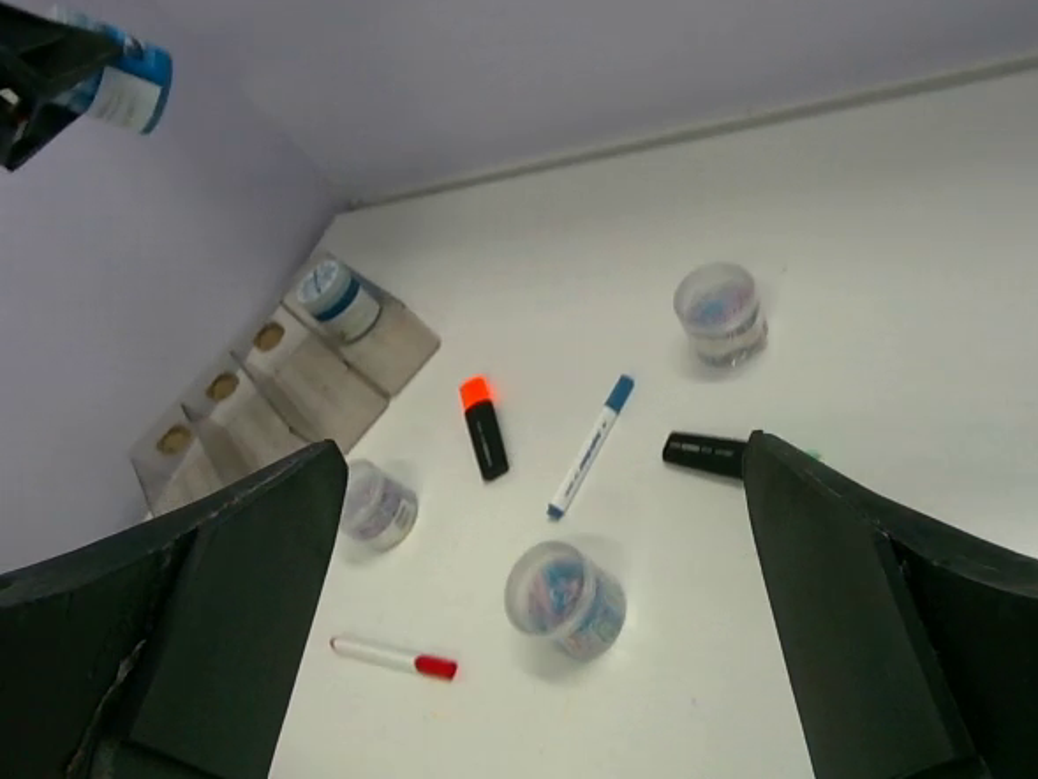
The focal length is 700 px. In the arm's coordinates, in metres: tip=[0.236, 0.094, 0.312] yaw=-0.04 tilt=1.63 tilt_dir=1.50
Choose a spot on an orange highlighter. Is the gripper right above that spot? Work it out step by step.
Orange highlighter: pixel (480, 409)
Where the gripper would land: (848, 762)
Gap right in the picture ≈ -0.222 m
Gap up in the picture ≈ 0.289 m
Picture right, in the arm's axes = (cos(yaw), sin(yaw)) = (cos(-0.04), sin(-0.04)) = (0.999, -0.040)
Picture up, in the arm's axes = (-sin(yaw), cos(yaw)) = (0.040, 0.999)
Move = gap right × picture right + gap up × picture up = -0.222 × (0.999, -0.040) + 0.289 × (0.040, 0.999) = (-0.210, 0.298) m
Target = tip + move = (0.236, 0.094) + (-0.210, 0.298) = (0.026, 0.392) m
Length of the move = √((-0.210)² + 0.298²) = 0.365 m
Lined up (within 0.02 m)? 0.365 ≥ 0.02, so no
